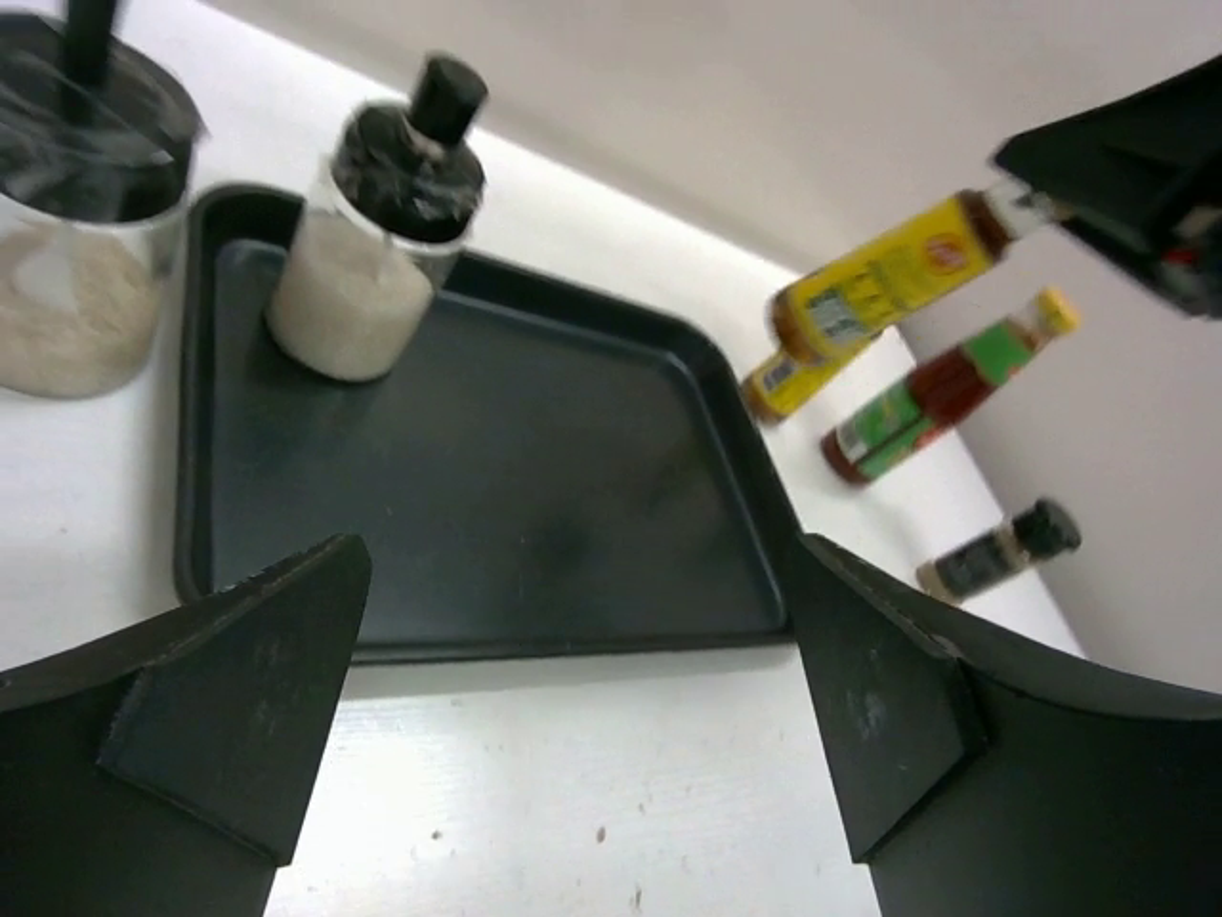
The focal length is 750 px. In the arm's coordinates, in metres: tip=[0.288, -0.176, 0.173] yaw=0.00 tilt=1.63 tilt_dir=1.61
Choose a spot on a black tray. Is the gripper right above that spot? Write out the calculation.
Black tray: at (558, 486)
Where the gripper would land: (307, 795)
Offset right in the image ≈ 0.084 m
Offset up in the image ≈ 0.174 m
Image right, in the arm's axes = (cos(yaw), sin(yaw)) = (cos(0.00), sin(0.00)) = (1.000, 0.000)
Image up, in the arm's axes = (-sin(yaw), cos(yaw)) = (0.000, 1.000)
Move = offset right · image right + offset up · image up = 0.084 · (1.000, 0.000) + 0.174 · (0.000, 1.000) = (0.084, 0.174) m
New position = tip + move = (0.288, -0.176) + (0.084, 0.174) = (0.372, -0.002) m
Length of the move = √(0.084² + 0.174²) = 0.193 m
Lined up (within 0.02 m)? 0.193 ≥ 0.02, so no
